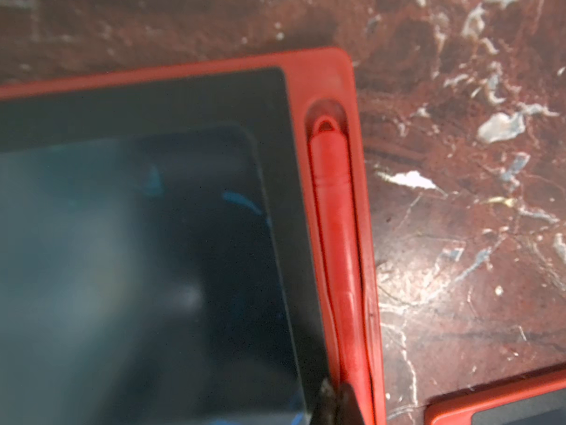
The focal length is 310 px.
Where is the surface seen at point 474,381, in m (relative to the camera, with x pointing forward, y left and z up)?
(0.099, -0.067, -0.056)

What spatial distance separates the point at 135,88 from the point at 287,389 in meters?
0.085

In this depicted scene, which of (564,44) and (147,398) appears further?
(147,398)

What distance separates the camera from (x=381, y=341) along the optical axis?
0.094 meters

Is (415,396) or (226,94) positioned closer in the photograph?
(226,94)

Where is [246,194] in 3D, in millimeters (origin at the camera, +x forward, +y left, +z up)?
(80, 8, 4)

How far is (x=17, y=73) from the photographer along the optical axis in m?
0.074

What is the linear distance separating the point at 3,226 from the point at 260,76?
0.221 ft

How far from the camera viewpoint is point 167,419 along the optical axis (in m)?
0.099

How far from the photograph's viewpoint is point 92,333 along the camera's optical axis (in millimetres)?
92

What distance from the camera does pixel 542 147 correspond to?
76 mm

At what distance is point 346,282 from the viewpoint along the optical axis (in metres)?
0.084

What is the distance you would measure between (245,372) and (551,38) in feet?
0.383

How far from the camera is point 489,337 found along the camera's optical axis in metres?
0.094

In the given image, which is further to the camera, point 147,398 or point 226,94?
point 147,398

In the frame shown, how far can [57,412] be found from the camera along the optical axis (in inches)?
3.90

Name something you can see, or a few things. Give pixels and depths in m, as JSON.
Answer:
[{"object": "red-framed writing tablet", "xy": [82, 254], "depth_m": 0.085}, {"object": "red stylus", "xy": [336, 239], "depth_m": 0.081}]
